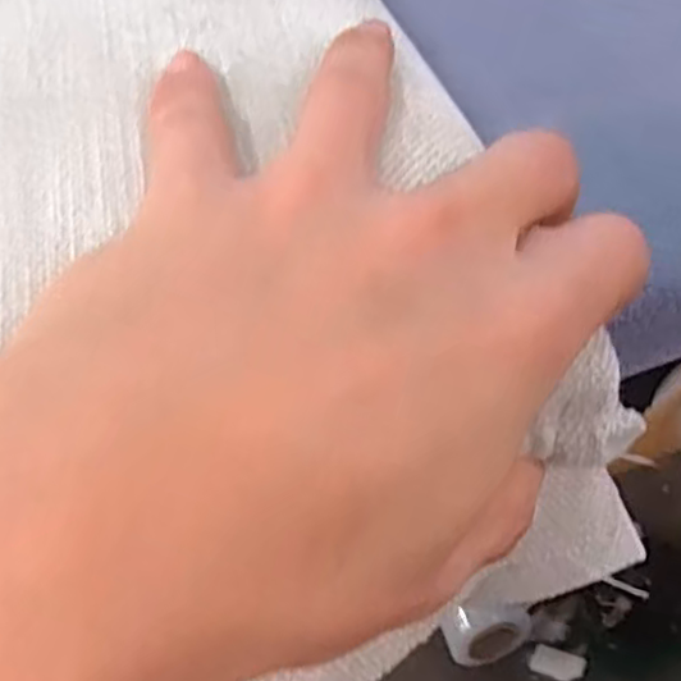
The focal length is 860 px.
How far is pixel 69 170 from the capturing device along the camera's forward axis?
0.679 feet

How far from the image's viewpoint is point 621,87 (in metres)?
0.306

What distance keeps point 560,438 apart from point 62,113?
0.479ft

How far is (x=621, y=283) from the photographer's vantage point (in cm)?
17.3

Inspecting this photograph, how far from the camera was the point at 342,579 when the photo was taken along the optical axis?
12.7cm

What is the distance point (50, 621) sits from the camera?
106 mm

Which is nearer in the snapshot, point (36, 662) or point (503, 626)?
point (36, 662)

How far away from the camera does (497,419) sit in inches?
5.64

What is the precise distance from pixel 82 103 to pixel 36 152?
0.071 ft

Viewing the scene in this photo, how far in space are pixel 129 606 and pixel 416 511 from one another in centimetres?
4.5

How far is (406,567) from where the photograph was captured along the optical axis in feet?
0.451

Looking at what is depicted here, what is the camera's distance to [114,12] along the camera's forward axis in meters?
0.256

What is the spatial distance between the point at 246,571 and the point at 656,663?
0.900 m

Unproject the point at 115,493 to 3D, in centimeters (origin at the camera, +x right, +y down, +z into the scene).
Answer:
(-2.8, 1.9, 11.1)

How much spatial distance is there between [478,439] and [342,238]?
0.042 meters

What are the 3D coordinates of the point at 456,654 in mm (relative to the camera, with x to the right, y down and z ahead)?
(126, 336, 924)

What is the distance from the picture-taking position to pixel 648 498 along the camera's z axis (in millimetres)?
1035

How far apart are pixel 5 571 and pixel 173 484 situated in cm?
2.1

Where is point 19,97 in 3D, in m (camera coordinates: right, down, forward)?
(-0.081, -0.062, 0.229)
